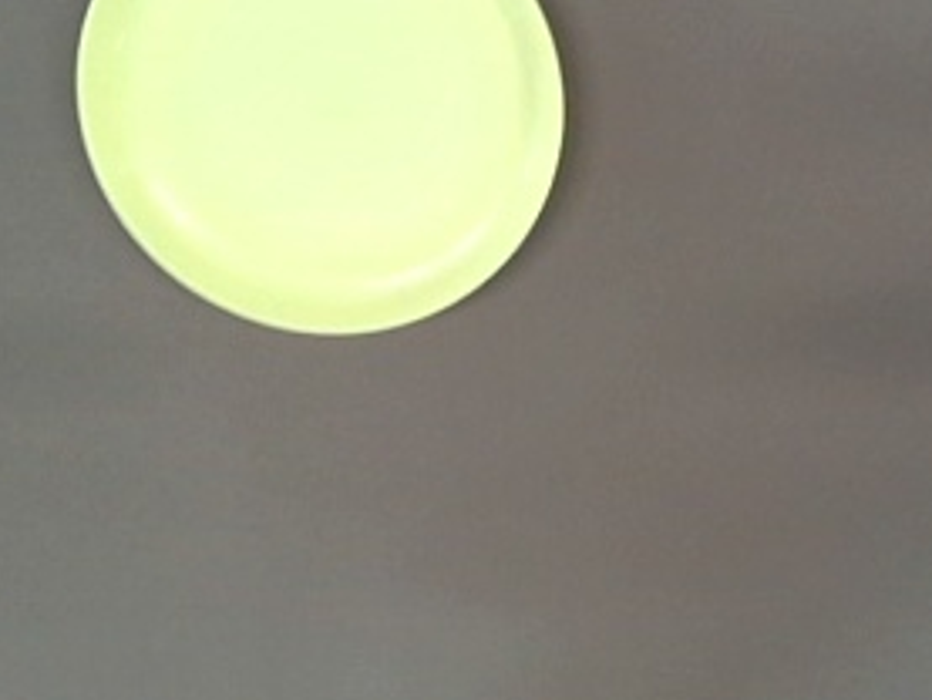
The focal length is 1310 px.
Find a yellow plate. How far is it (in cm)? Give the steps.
Position in the image: (317, 75)
Endpoints: (79, 95), (560, 95)
Size in pixels = 560 − 79 = 481 px
True size ≈ 18.5 cm
Depth = focal length × true size / size in pixels = 1310 × 18.5 / 481 = 50.4 cm
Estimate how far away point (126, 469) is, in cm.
57.3
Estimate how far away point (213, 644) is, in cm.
60.8
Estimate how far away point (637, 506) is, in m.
0.591
